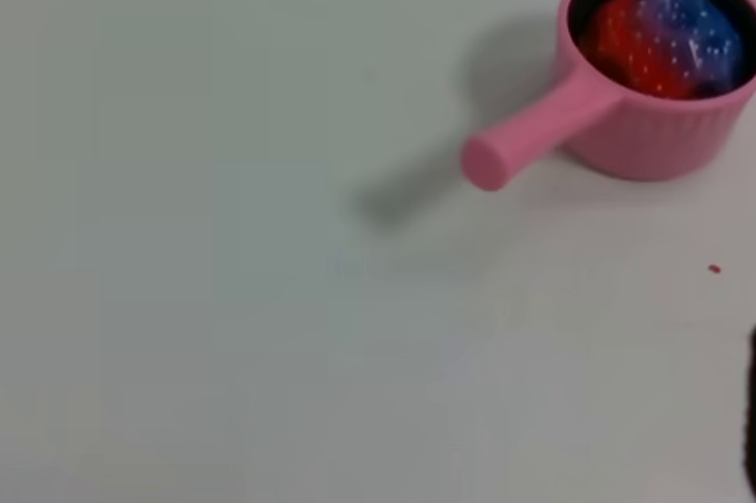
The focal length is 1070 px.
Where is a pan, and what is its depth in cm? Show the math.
Position in the image: (647, 139)
Edges: (556, 50), (713, 156)
Apparent size = √((713 − 556)² + (156 − 50)²) = 189 px
Physical size ≈ 8.1 cm
Depth = focal length × physical size ÷ apparent size = 1070 × 8.1 ÷ 189 = 45.9 cm
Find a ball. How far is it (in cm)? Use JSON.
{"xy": [670, 41], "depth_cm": 44.3}
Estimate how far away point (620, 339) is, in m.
0.41
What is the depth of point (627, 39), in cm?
44.9
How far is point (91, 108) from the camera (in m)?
0.48
